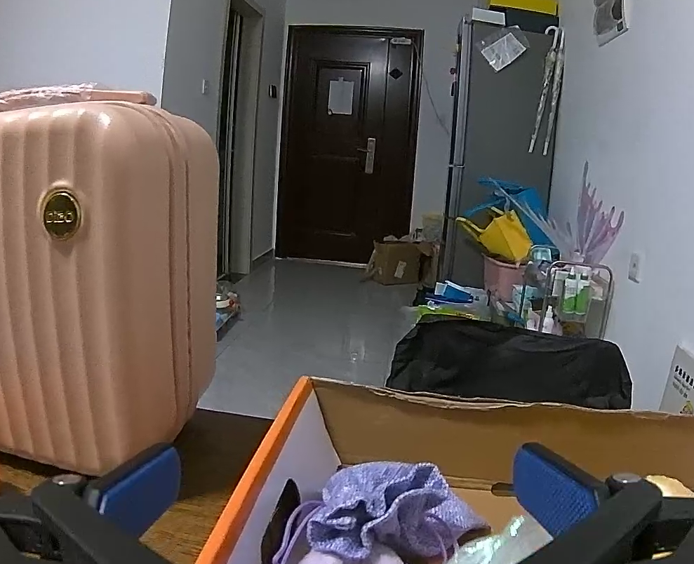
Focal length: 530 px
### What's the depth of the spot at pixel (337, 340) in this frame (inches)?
~109.1 in

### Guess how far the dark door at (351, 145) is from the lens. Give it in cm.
~447.4 cm

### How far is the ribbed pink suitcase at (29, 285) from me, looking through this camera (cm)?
~25.8 cm

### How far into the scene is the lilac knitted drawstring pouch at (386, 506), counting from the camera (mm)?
~196 mm

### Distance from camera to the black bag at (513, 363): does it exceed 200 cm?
no

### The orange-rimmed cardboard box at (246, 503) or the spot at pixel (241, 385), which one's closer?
the orange-rimmed cardboard box at (246, 503)

